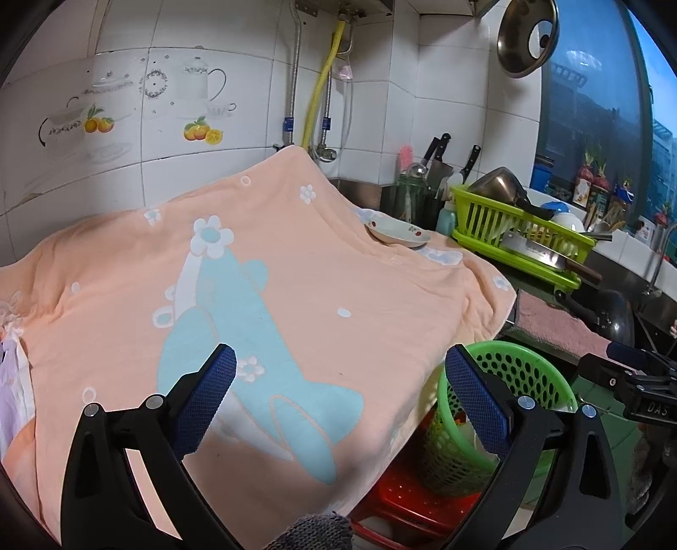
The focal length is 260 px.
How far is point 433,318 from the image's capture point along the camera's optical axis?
1.310 ft

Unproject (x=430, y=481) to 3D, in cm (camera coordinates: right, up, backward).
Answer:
(16.4, -38.2, -34.3)

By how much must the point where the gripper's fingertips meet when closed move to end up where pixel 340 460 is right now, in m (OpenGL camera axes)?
(0.000, -0.138, -0.065)

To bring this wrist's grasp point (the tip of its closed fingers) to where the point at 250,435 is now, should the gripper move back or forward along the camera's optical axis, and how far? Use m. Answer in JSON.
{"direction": "forward", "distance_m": 0.075}

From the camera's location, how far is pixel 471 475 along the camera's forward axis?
250mm

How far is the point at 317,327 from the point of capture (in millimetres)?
362

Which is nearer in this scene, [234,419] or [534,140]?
[234,419]

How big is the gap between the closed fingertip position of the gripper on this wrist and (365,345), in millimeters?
220

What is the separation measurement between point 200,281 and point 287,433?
0.327 metres

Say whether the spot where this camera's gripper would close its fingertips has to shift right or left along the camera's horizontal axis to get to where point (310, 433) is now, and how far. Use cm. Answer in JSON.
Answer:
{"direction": "left", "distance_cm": 2.9}

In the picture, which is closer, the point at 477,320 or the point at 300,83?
the point at 477,320

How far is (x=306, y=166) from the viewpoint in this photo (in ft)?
2.023

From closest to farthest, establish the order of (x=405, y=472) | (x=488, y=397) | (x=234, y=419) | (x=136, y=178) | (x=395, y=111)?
(x=488, y=397), (x=234, y=419), (x=136, y=178), (x=405, y=472), (x=395, y=111)

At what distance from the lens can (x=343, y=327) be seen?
367mm

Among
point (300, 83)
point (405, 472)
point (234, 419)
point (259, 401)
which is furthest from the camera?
point (300, 83)

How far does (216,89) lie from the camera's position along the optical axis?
42.1cm

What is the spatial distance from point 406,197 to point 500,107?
50.4cm

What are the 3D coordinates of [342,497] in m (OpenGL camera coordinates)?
(0.001, -0.206, -0.174)

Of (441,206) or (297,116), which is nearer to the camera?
(297,116)

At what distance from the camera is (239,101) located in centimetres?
48.1

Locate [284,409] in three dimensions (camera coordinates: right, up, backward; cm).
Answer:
(-5.9, -14.1, -24.0)

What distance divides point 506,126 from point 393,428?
3.111 ft

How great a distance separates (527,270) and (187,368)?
724 millimetres

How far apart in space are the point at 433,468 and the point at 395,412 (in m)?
0.213

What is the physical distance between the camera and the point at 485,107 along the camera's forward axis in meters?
0.679

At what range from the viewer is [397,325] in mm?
379

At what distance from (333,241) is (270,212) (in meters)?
0.164
